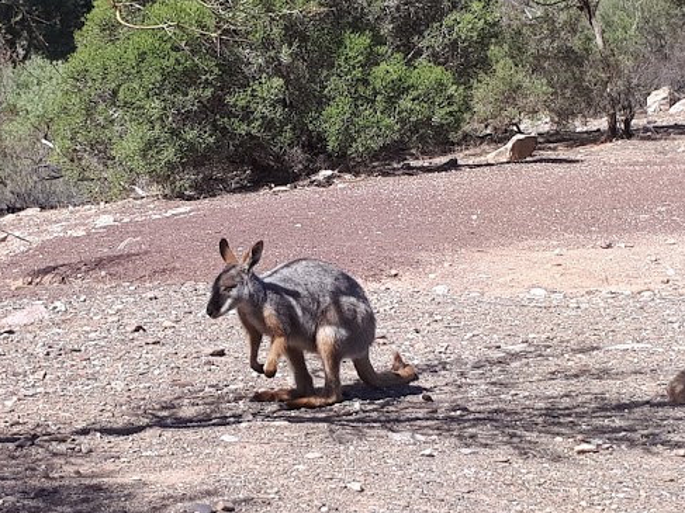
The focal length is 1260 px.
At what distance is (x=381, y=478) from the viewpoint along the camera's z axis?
6457 millimetres

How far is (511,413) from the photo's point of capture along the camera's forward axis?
25.8 feet

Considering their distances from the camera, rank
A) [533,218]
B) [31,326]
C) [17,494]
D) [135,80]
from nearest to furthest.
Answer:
1. [17,494]
2. [31,326]
3. [533,218]
4. [135,80]

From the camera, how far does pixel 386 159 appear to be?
2420 cm

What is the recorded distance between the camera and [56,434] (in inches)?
297

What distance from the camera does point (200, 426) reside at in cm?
761

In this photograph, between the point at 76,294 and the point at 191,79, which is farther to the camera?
the point at 191,79

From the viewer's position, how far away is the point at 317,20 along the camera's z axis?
23111 mm

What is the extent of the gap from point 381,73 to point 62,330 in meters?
13.1

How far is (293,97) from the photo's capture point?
77.2 ft

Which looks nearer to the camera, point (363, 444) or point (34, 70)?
point (363, 444)

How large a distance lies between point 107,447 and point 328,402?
1.51 m

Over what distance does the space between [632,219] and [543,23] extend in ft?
47.4

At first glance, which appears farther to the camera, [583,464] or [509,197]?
[509,197]

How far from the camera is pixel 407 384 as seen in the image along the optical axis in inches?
344

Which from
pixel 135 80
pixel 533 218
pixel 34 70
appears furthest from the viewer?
pixel 34 70

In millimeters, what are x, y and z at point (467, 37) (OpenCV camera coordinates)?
(2333, -4109, 23922)

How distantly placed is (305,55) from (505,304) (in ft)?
41.5

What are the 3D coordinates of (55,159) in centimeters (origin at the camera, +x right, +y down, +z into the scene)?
(-561, -190, 2438)

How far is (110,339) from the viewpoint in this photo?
34.4 ft

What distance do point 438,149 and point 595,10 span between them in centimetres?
637

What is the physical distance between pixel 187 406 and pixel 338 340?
1.16m

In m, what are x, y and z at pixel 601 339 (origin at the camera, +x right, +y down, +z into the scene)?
(2.05, 0.66, 10.12)
